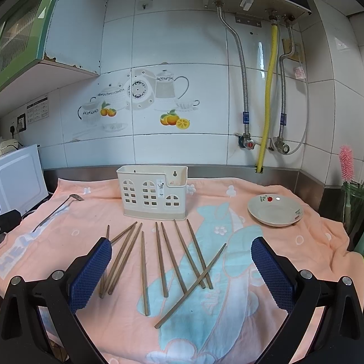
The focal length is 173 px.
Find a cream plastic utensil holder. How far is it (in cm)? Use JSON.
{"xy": [152, 192], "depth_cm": 45.9}
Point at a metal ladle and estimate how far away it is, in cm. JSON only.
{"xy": [58, 209], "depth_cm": 49.9}
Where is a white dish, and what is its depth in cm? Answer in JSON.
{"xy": [276, 210], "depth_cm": 49.9}
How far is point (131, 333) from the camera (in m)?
0.193
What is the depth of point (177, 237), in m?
0.419
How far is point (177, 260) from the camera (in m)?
0.351
